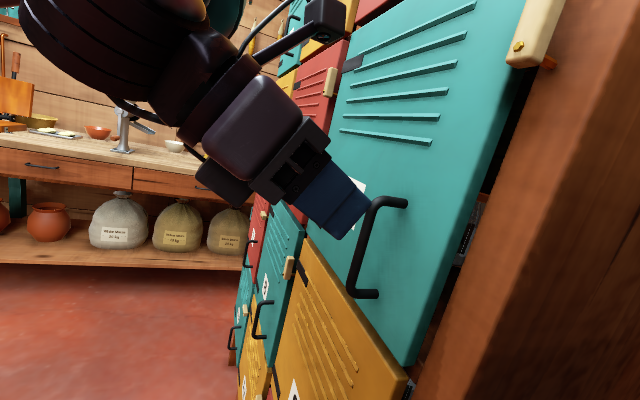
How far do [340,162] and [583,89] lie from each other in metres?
0.277

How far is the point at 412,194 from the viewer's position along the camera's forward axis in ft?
0.818

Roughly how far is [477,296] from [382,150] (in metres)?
0.173

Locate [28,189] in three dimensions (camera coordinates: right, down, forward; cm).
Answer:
(-207.9, -7.5, 190.3)

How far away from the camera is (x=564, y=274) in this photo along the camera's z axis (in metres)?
0.193

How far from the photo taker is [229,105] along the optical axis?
14.1 cm

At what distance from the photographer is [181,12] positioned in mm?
132

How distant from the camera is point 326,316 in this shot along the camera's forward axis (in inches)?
14.90

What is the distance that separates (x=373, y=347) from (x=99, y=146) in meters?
1.915

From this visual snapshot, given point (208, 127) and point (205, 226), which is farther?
point (205, 226)

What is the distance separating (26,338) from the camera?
4.091ft

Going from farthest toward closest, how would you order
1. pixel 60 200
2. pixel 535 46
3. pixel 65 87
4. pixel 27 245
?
pixel 60 200, pixel 65 87, pixel 27 245, pixel 535 46

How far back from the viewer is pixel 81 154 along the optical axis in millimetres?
1351

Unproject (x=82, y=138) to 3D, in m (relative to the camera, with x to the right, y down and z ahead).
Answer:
(-1.473, -0.381, 1.655)

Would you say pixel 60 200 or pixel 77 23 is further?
pixel 60 200

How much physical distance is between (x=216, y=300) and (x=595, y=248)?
76.79 inches

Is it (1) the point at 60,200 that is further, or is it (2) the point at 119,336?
(1) the point at 60,200

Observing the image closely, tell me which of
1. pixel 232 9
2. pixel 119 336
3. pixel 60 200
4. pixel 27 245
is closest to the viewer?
pixel 232 9

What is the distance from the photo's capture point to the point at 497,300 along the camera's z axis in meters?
0.184

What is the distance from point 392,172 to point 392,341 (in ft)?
0.539

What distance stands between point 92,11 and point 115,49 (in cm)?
1.6

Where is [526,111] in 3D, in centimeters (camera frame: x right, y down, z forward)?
(14.1, -6.1, 18.3)

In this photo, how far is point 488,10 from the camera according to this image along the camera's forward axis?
0.200m
